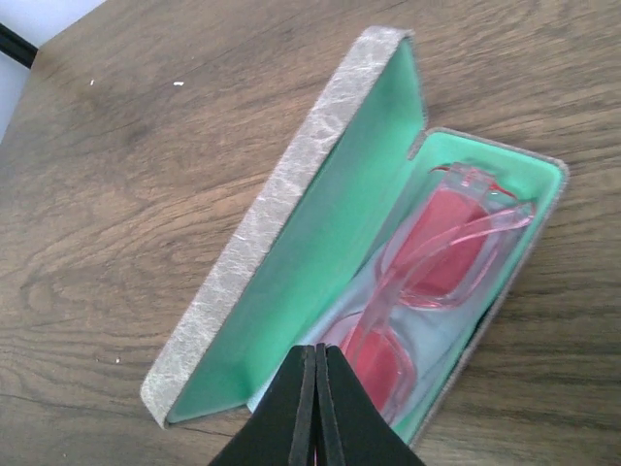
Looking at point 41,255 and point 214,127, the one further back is point 41,255.
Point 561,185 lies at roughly 156 mm from the camera.
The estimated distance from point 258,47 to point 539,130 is 228 mm.
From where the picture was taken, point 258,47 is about 311 mm away.
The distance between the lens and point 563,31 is 186 mm.
